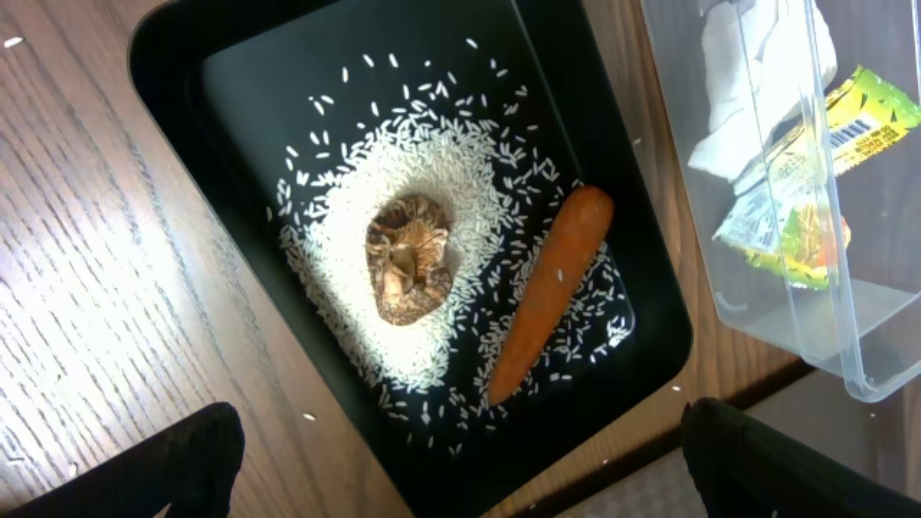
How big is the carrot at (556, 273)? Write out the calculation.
True size ~ 13.7 cm
Opposite edges: (491, 405), (599, 188)
Size in pixels = sqrt((599 - 491)**2 + (405 - 188)**2) = 242 px
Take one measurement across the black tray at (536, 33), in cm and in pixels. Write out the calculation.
True size ~ 19.6 cm
Opposite edges: (270, 293), (604, 74)
Size in pixels = sqrt((604 - 270)**2 + (293 - 74)**2) = 399 px
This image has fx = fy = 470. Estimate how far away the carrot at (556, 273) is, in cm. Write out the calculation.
Depth = focal length * true size / size in pixels = 470 * 13.7 / 242 = 26.6 cm
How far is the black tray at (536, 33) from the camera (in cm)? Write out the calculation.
Depth = focal length * true size / size in pixels = 470 * 19.6 / 399 = 23.1 cm
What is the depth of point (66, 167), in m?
0.199
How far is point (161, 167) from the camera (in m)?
0.209
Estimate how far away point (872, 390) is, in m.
0.246
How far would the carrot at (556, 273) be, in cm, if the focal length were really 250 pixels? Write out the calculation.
Depth = focal length * true size / size in pixels = 250 * 13.7 / 242 = 14.2 cm
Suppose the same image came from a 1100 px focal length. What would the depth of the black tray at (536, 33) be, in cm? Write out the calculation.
Depth = focal length * true size / size in pixels = 1100 * 19.6 / 399 = 54.0 cm
